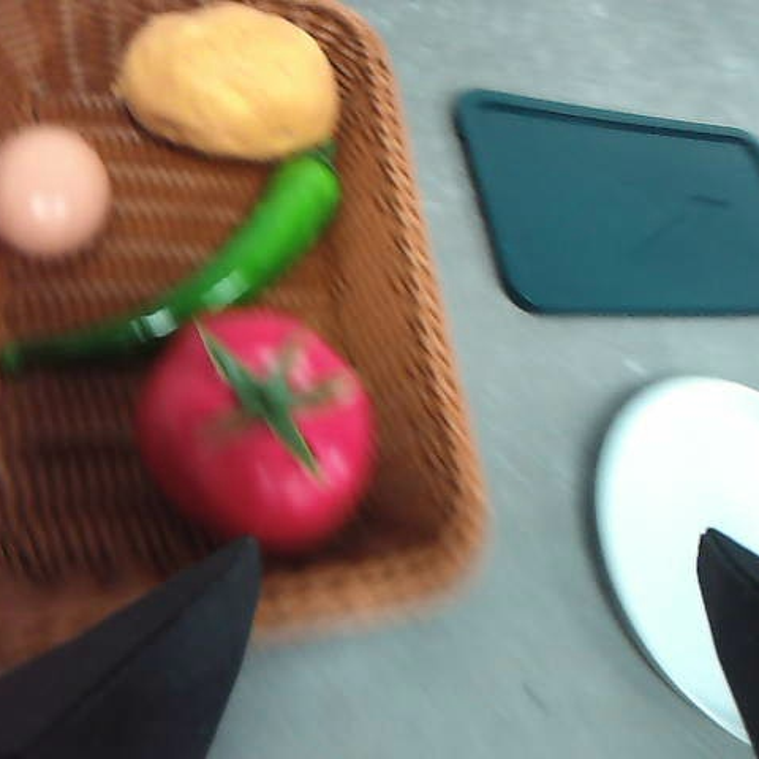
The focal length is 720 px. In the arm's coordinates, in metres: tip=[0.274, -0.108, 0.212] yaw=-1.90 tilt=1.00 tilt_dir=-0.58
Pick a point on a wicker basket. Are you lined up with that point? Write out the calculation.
Wicker basket: at (422, 394)
Going straight down, the gripper lands at: (307, 728)
Gap right in the picture ≈ 0.020 m
Gap up in the picture ≈ 0.115 m
Picture right, in the arm's axes = (cos(yaw), sin(yaw)) = (cos(-1.90), sin(-1.90)) = (-0.323, -0.946)
Picture up, in the arm's axes = (-sin(yaw), cos(yaw)) = (0.946, -0.323)
Move = gap right * picture right + gap up * picture up = 0.020 * (-0.323, -0.946) + 0.115 * (0.946, -0.323) = (0.102, -0.056) m
Goal = tip + move = (0.274, -0.108) + (0.102, -0.056) = (0.376, -0.164) m
Length of the move = sqrt(0.102^2 + (-0.056)^2) = 0.116 m
Lined up (within 0.02 m)? 0.116 >= 0.02, so no
